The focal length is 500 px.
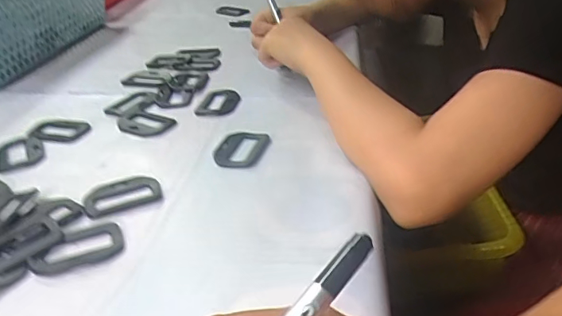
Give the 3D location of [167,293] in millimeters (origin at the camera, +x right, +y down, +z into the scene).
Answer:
(-73, 87, 318)

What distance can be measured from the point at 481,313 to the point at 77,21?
705mm

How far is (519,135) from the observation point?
15.01 inches

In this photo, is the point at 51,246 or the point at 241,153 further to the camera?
the point at 241,153

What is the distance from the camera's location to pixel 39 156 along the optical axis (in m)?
0.47

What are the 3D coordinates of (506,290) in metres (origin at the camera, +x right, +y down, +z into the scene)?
(0.272, 0.160, 0.598)

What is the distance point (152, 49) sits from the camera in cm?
75.6

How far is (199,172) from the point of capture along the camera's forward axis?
1.430 ft

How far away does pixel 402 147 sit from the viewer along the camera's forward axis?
383 millimetres

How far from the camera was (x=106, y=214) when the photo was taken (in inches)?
15.34

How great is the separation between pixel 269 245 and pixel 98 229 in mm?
130

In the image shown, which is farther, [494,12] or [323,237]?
[494,12]

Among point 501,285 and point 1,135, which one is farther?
point 501,285

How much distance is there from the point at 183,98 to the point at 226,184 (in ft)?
0.61

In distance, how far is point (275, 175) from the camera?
0.43m

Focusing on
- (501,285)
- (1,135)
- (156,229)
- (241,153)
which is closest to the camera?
(156,229)

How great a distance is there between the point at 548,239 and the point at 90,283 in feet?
1.73

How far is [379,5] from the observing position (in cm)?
54.8

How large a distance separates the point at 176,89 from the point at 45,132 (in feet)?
0.50

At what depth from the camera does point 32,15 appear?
0.66m

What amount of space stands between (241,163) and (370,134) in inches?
4.60

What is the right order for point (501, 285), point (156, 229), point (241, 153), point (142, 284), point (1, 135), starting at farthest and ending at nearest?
point (501, 285), point (1, 135), point (241, 153), point (156, 229), point (142, 284)

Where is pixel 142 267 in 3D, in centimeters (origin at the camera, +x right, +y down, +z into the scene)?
(-9.4, 7.5, 33.6)
